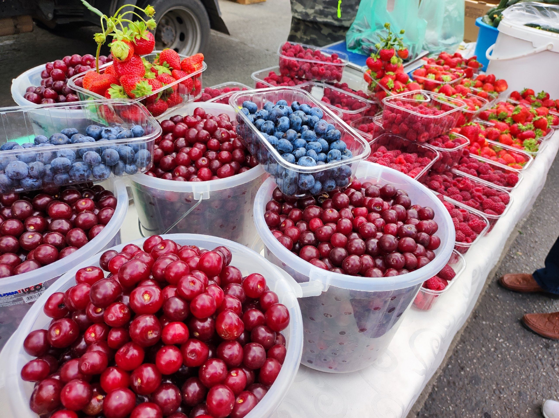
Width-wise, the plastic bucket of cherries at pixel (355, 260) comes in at 23.5 centimeters.
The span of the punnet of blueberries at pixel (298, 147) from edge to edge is 10.3 centimeters.
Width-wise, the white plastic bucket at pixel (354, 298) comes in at 23.0 centimeters.
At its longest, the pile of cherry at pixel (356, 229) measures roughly 20.0 centimeters.
